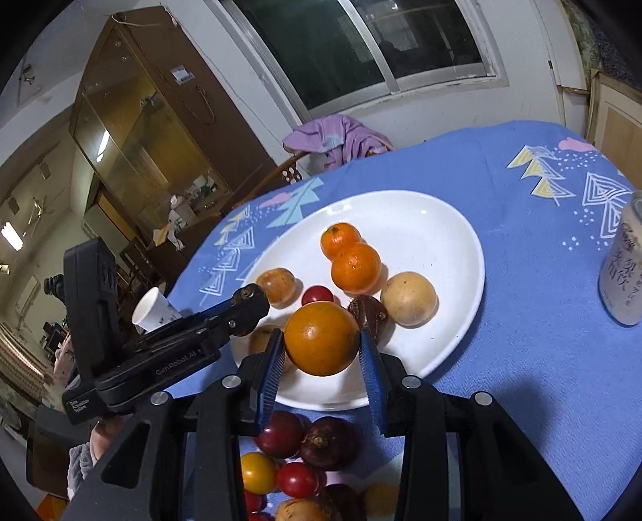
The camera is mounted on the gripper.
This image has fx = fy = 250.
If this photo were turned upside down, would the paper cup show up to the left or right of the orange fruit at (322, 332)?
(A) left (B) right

(B)

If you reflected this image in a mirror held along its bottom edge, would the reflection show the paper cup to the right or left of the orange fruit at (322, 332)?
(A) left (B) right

(A)

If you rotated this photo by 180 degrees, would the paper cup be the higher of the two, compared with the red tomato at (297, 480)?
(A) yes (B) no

(B)

